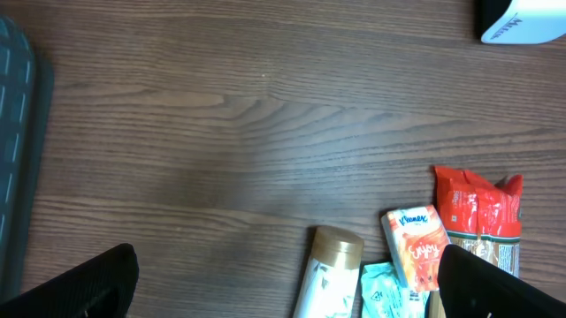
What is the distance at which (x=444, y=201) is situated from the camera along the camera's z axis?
0.295 metres

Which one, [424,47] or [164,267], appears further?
[424,47]

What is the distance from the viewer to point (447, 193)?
0.963 ft

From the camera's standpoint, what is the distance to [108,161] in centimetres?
30.3

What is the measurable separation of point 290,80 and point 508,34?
0.241m

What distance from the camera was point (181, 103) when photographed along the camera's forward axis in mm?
310

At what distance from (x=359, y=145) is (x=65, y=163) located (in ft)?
1.032

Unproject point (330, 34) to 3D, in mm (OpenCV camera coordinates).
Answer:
(52, -140, 321)

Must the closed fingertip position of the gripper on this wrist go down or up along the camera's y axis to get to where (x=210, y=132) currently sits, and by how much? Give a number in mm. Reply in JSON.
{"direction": "up", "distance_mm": 64}

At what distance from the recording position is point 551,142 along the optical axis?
323mm

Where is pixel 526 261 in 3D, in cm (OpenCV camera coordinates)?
(26.8, 11.2, 31.4)

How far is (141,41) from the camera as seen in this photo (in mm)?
312

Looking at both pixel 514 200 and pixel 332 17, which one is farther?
pixel 332 17

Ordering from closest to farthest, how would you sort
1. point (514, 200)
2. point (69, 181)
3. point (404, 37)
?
point (514, 200), point (69, 181), point (404, 37)

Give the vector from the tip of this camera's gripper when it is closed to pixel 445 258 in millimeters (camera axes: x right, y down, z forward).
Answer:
(51, -3, -7)

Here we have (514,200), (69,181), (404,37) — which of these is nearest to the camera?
(514,200)

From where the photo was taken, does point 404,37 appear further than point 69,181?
Yes

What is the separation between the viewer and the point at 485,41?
12.61 inches

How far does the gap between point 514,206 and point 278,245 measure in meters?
0.238

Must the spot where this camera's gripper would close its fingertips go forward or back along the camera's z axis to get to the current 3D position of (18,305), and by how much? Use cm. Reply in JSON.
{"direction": "back", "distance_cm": 3.7}

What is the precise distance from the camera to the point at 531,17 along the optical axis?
0.281 m

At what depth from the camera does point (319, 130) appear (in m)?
0.314

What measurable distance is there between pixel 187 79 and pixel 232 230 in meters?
0.169

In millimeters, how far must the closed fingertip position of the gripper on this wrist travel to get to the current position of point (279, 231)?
215

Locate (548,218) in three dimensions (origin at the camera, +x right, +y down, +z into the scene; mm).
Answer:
(296, 66, 318)

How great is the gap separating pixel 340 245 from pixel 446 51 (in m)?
0.250

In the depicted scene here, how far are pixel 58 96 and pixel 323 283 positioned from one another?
0.334 meters
